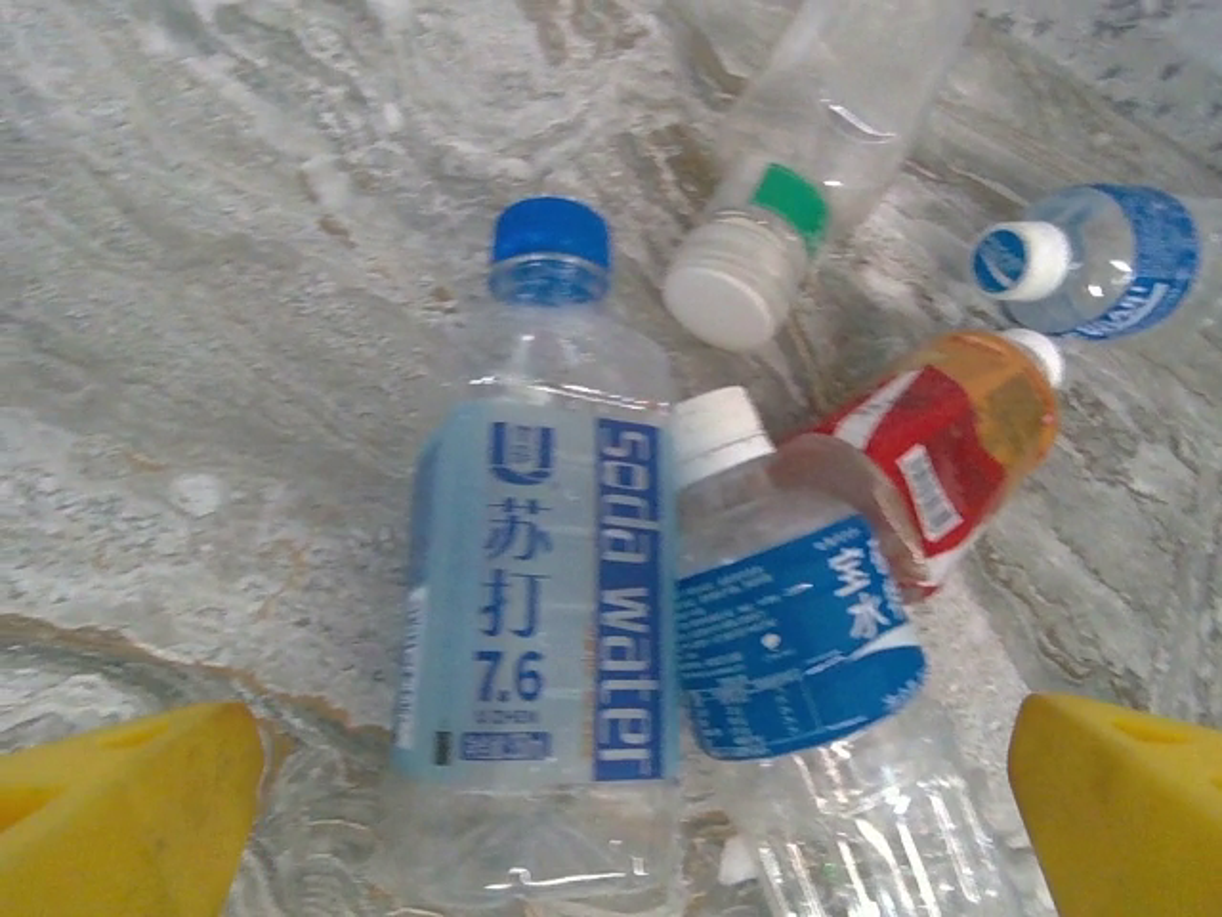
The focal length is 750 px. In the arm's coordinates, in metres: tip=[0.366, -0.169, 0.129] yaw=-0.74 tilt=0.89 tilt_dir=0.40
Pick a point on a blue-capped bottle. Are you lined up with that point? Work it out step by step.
Blue-capped bottle: pixel (531, 788)
Going straight down, the gripper lands at: (495, 734)
Offset right in the picture ~ 0.007 m
Offset up in the picture ~ -0.010 m
Picture right, in the arm's axes = (cos(yaw), sin(yaw)) = (cos(-0.74), sin(-0.74)) = (0.738, -0.674)
Picture up, in the arm's axes = (-sin(yaw), cos(yaw)) = (0.674, 0.738)
Move = offset right * picture right + offset up * picture up = 0.007 * (0.738, -0.674) + (-0.010) * (0.674, 0.738) = (-0.002, -0.012) m
New position = tip + move = (0.366, -0.169) + (-0.002, -0.012) = (0.364, -0.181) m
Distance to move = sqrt((-0.002)**2 + (-0.012)**2) = 0.012 m
Lined up (within 0.02 m)? 0.012 < 0.02, so yes
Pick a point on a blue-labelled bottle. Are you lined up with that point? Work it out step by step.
Blue-labelled bottle: pixel (1100, 262)
Going straight down, the gripper lands at: (495, 734)
Offset right in the picture ~ 0.234 m
Offset up in the picture ~ 0.173 m
Picture right, in the arm's axes = (cos(yaw), sin(yaw)) = (cos(-0.74), sin(-0.74)) = (0.738, -0.674)
Picture up, in the arm's axes = (-sin(yaw), cos(yaw)) = (0.674, 0.738)
Move = offset right * picture right + offset up * picture up = 0.234 * (0.738, -0.674) + 0.173 * (0.674, 0.738) = (0.289, -0.030) m
New position = tip + move = (0.366, -0.169) + (0.289, -0.030) = (0.655, -0.199) m
Distance to move = sqrt(0.289**2 + (-0.030)**2) = 0.291 m
Lined up (within 0.02 m)? 0.291 >= 0.02, so no
